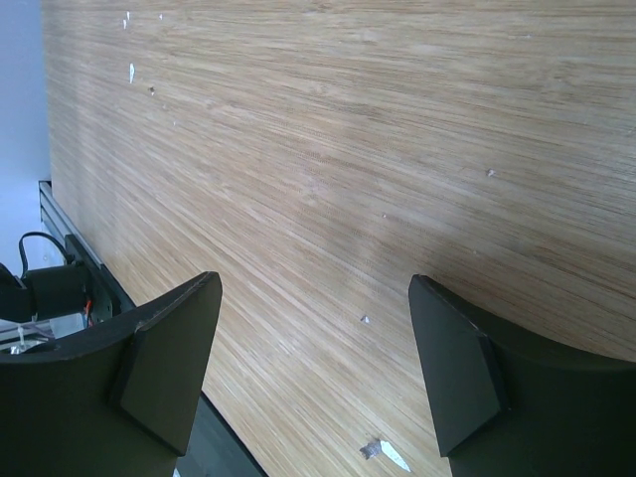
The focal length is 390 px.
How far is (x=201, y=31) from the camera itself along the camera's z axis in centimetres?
24.4

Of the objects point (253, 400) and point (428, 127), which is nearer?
point (428, 127)

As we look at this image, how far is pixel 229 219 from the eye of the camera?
0.810 ft

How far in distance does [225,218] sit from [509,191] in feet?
0.574

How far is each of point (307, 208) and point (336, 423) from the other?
0.362 ft

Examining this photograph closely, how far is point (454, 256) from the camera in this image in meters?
0.140

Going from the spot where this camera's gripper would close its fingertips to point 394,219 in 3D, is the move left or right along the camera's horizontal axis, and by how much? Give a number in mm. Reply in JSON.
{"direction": "right", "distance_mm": 33}

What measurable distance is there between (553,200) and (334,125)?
0.095 metres

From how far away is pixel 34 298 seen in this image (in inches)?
16.92

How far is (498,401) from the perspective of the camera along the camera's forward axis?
0.252 ft

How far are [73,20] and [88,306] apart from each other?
33.2 cm

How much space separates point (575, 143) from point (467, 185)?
3.4cm

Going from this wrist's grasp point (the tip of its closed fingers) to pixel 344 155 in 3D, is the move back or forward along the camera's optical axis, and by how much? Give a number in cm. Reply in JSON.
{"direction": "forward", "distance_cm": 2.2}

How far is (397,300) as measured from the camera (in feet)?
0.527

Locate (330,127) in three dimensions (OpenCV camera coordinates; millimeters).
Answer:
(5, -50, 176)

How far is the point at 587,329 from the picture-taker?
11.2 cm

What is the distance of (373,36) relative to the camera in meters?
0.154

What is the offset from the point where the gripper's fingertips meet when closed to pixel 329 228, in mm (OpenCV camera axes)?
(7, -23, 35)

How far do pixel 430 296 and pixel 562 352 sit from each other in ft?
0.164

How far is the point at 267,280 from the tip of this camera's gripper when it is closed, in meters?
0.080

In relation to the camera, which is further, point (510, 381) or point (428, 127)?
point (428, 127)

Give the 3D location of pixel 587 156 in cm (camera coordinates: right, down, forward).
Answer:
(7.5, -2.3, 10.7)

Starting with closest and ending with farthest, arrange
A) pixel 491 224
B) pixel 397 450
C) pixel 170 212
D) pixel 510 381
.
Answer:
pixel 510 381 < pixel 491 224 < pixel 397 450 < pixel 170 212

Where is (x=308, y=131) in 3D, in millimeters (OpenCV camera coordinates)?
(-5, -51, 186)

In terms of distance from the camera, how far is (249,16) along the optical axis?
20.8 cm

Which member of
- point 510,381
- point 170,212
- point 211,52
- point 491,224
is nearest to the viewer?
point 510,381

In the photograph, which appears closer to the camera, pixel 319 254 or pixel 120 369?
pixel 120 369
